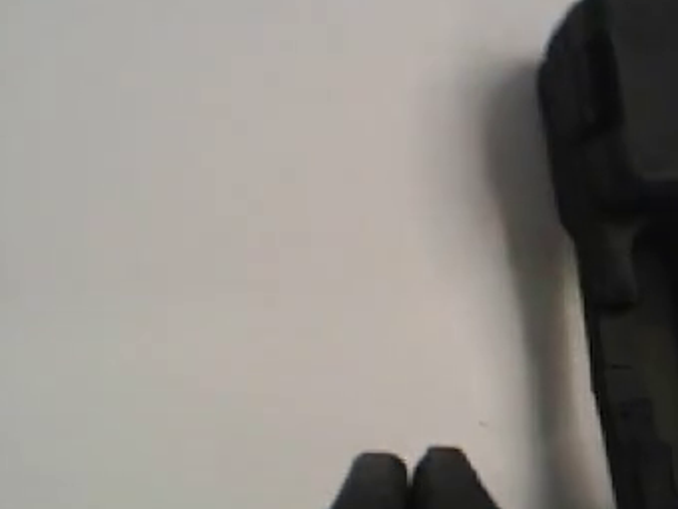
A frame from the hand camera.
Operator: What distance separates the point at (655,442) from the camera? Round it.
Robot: 30 centimeters
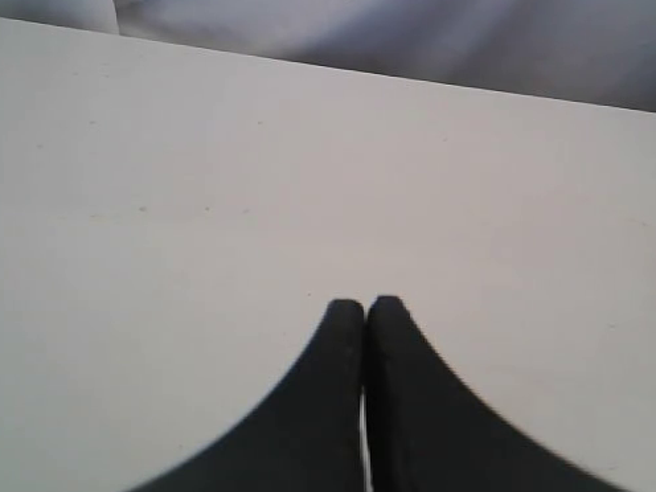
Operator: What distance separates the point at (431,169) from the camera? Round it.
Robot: 53 centimeters
